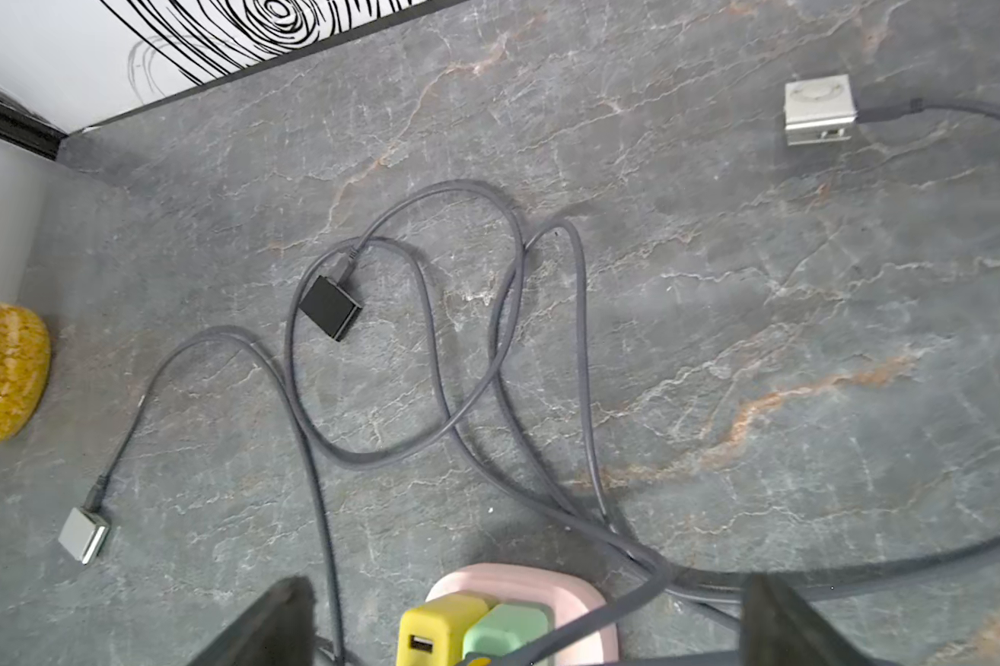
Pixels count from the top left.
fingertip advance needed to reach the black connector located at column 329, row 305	0.262 metres
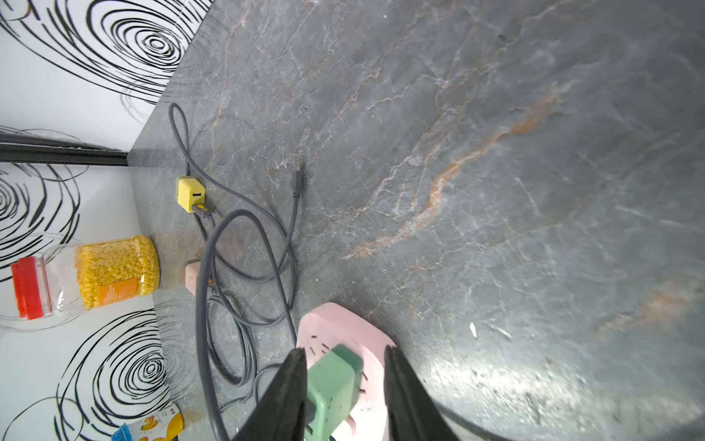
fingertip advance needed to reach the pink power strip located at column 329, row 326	0.083 metres
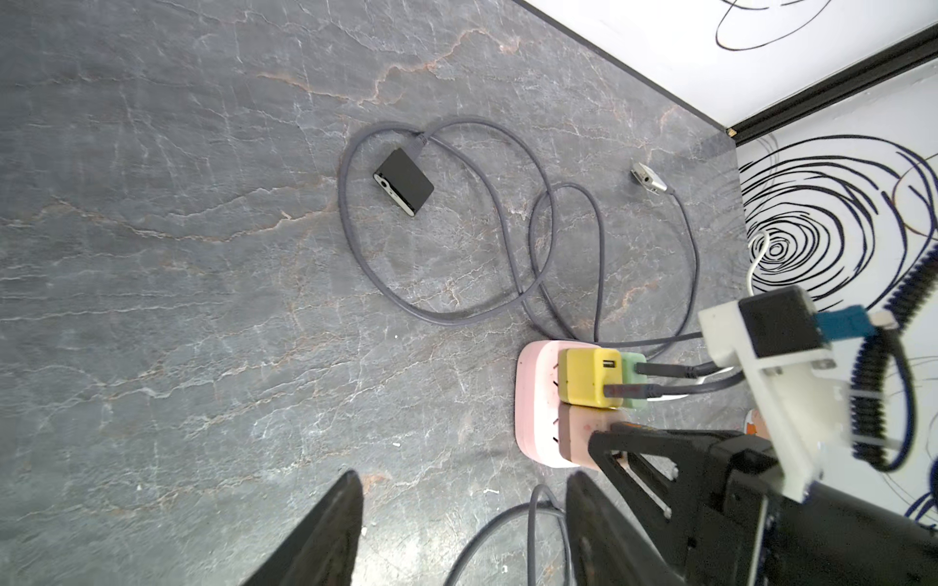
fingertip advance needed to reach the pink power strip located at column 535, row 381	0.149 metres
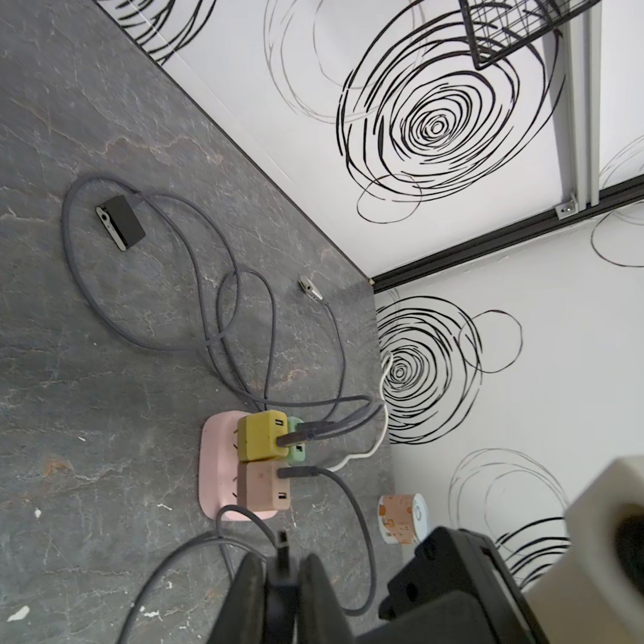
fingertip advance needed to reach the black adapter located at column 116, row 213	0.295 metres
